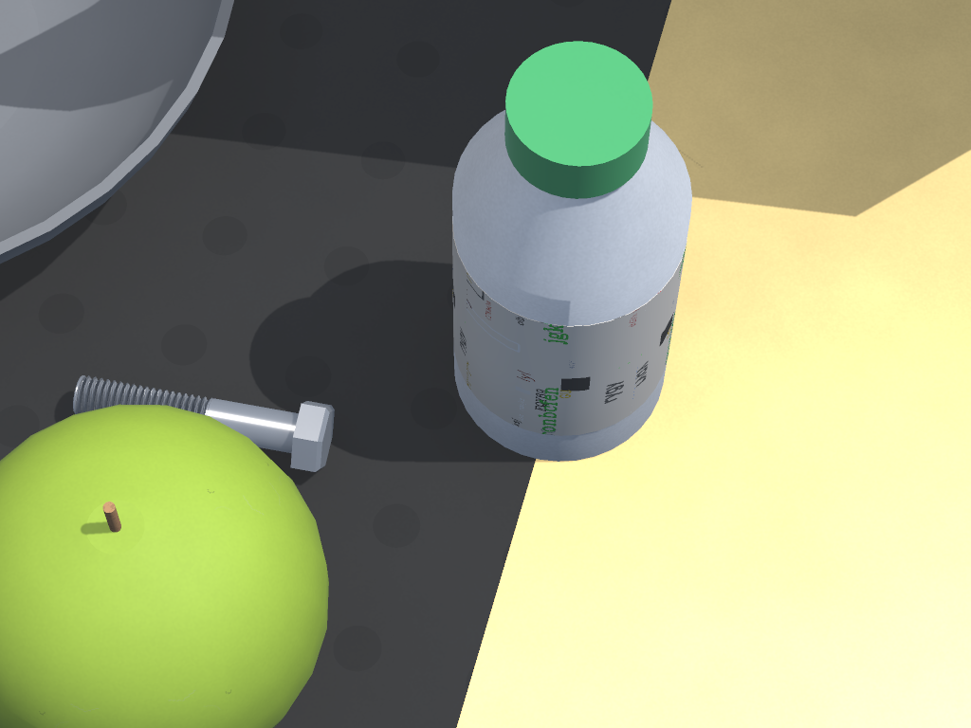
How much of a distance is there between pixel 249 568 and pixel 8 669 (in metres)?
0.054

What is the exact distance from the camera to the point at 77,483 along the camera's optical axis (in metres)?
0.514

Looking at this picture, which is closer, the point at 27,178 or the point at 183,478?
the point at 183,478

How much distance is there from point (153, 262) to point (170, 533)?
131mm

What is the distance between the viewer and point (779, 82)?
2.128ft

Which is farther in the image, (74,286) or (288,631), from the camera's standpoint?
(74,286)

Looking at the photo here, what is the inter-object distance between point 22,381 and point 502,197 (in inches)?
6.00

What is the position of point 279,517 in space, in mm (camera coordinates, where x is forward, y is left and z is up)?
(524, 44, -32)

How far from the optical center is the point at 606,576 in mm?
587

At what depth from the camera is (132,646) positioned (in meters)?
0.502

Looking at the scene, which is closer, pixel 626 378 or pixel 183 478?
pixel 183 478

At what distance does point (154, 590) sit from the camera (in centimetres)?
50.4

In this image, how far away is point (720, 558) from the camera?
589 millimetres

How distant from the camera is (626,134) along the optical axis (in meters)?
0.500

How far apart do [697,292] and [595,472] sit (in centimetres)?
5.6

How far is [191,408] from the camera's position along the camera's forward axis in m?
0.592

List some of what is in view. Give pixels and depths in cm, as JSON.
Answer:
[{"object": "bolt", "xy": [248, 420], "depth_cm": 59.0}]

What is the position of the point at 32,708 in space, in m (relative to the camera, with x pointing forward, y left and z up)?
(0.511, 0.093, -0.071)
